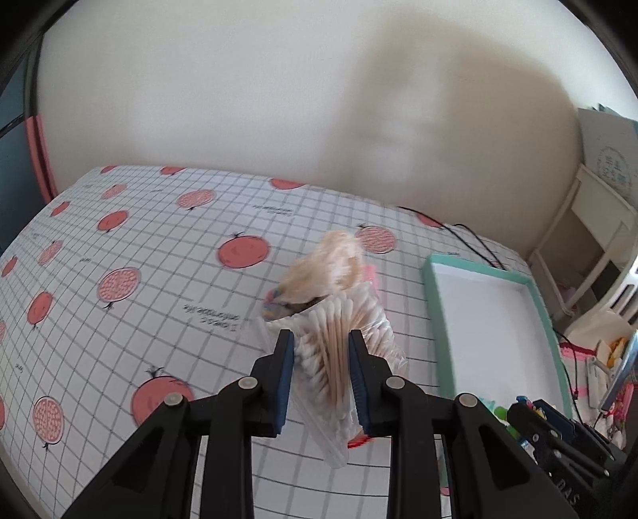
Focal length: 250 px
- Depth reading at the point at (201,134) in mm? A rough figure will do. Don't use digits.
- four hundred eighty millimetres
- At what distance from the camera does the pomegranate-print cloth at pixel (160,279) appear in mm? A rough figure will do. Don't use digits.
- two hundred sixty-two millimetres
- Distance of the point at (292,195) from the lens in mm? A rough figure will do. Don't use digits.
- four hundred twenty-seven millimetres
